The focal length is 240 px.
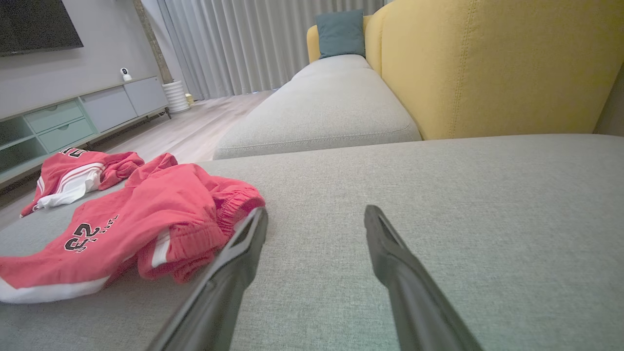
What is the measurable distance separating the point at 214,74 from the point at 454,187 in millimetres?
4120

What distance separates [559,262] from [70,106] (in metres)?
2.761

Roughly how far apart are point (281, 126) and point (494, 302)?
58.7 cm

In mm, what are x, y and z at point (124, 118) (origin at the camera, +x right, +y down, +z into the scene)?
(-1822, -747, 2283)

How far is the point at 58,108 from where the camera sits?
1.725m

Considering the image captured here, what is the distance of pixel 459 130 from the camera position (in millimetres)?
492

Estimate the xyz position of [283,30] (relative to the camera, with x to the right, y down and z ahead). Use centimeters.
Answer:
(-38.6, -220.9, 319.3)

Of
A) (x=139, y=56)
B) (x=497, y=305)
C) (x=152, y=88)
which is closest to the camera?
(x=497, y=305)

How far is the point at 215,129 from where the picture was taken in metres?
2.111

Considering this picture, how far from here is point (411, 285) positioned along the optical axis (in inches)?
2.66

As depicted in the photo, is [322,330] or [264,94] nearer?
[322,330]

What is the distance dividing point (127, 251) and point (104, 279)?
0.123 ft

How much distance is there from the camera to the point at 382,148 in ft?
1.247

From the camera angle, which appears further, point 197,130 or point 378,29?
point 197,130

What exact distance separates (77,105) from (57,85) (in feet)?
1.474

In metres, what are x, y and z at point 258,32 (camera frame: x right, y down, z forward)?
(-0.736, -2.218, 3.231)

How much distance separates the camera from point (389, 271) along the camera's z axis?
0.257ft

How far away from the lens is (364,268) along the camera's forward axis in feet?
0.606

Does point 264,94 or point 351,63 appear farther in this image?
point 264,94

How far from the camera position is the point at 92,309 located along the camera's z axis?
196 millimetres

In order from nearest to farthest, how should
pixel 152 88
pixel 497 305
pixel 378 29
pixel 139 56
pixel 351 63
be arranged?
pixel 497 305 < pixel 378 29 < pixel 351 63 < pixel 152 88 < pixel 139 56

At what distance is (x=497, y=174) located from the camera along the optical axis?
26.3cm

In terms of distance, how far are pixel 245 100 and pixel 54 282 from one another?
11.112ft
